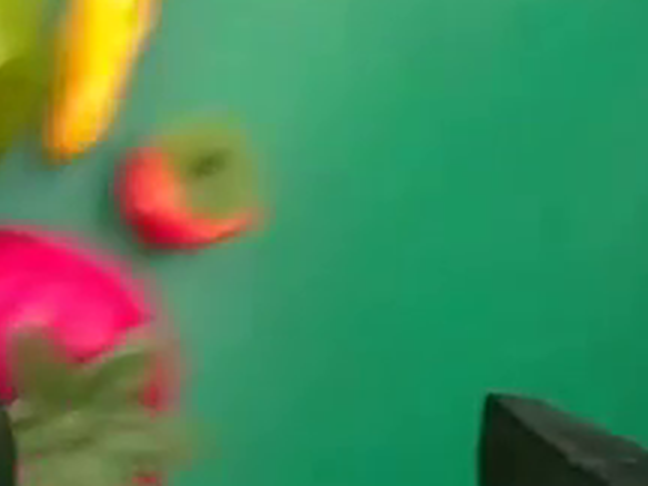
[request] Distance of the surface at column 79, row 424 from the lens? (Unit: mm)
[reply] 170 mm
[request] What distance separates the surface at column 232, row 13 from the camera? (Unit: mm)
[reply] 270 mm
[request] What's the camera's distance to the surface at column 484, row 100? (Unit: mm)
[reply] 306 mm
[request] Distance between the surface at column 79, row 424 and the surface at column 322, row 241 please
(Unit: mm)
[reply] 115 mm
